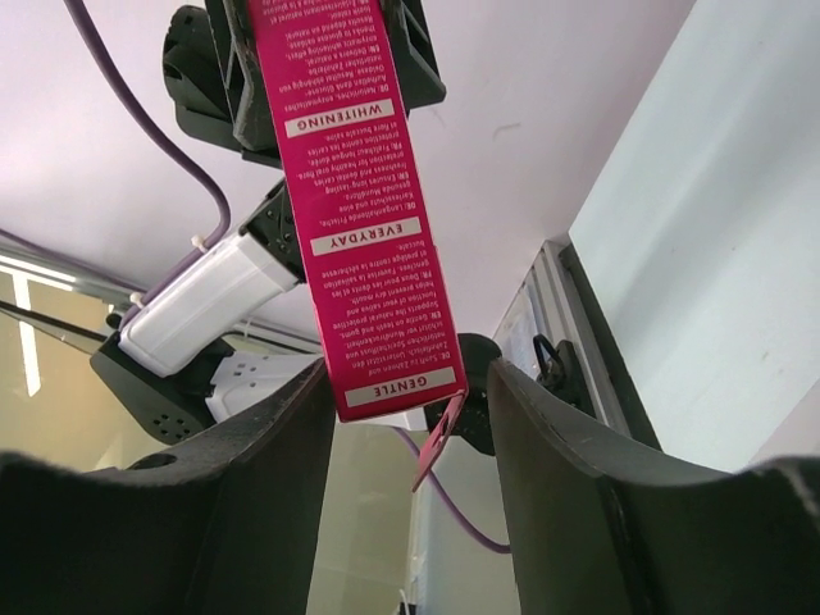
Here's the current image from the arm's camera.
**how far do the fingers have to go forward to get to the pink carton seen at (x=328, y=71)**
4.3 centimeters.

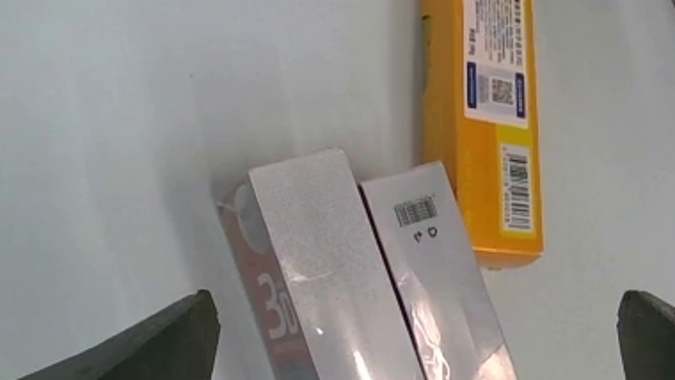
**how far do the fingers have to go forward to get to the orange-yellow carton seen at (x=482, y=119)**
16.9 centimeters.

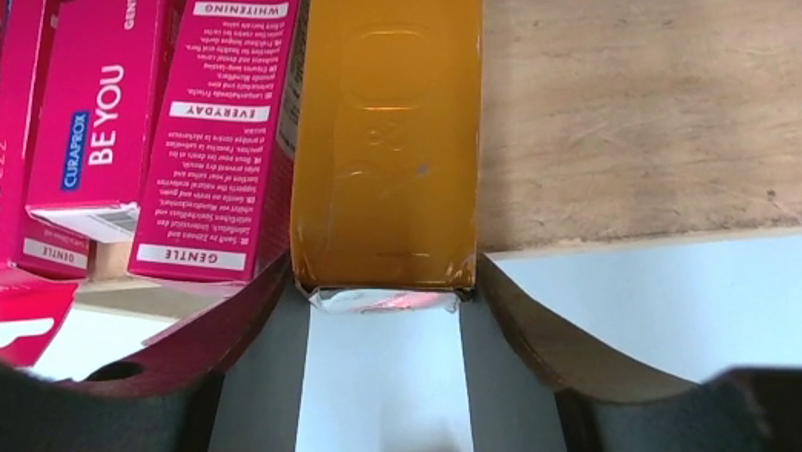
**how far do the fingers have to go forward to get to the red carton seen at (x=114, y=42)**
5.3 centimeters.

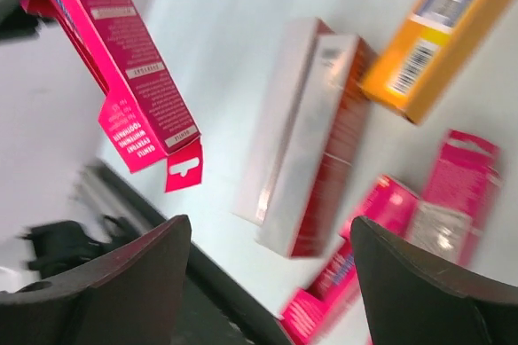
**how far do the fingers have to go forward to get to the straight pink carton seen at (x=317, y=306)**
2.3 centimeters.

